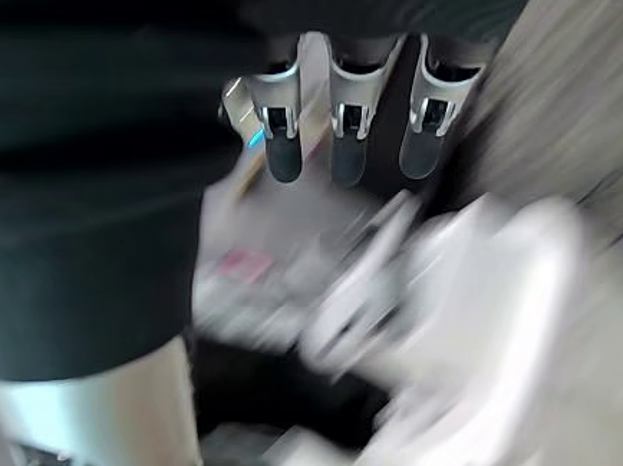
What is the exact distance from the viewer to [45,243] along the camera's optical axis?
0.201 feet

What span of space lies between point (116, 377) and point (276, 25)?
0.223 feet

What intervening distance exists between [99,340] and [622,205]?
1.026m

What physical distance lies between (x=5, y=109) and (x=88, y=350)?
0.141 ft

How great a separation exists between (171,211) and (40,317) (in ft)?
0.089

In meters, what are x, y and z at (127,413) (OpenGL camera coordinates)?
(-0.038, -0.037, -0.087)

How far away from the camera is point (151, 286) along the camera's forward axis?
0.075m

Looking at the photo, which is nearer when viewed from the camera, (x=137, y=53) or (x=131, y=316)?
(x=137, y=53)

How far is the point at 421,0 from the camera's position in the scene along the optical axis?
0.224ft

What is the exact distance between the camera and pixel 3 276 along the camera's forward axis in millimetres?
64

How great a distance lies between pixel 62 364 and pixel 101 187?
0.038m

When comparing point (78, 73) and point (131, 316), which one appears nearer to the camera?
point (78, 73)

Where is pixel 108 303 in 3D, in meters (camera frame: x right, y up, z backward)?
(-0.034, -0.012, -0.072)

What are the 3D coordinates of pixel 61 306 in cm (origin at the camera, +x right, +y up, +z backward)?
(-4.0, -1.2, -6.9)

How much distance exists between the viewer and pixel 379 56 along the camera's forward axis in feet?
0.434

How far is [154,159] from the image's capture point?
0.062 metres

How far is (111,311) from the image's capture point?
0.073 metres

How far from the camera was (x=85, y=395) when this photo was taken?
0.266ft

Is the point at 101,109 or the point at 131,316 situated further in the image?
the point at 131,316

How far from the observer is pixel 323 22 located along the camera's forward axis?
7.1 centimetres
